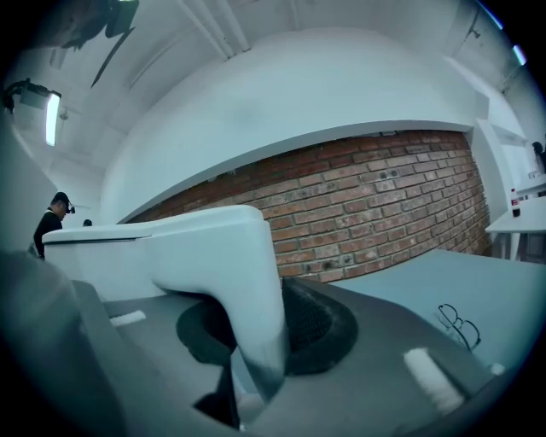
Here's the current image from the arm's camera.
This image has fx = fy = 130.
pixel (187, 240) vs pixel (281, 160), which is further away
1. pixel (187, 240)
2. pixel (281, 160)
2
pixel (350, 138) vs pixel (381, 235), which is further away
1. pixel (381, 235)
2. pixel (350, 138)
2
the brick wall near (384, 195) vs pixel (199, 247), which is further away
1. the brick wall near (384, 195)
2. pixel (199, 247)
1
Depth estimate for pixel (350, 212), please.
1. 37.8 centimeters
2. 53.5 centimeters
2
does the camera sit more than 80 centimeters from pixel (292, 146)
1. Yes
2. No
2
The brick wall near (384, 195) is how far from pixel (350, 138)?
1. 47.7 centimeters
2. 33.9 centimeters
2
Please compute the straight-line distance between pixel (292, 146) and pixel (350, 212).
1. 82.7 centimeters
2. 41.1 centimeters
2
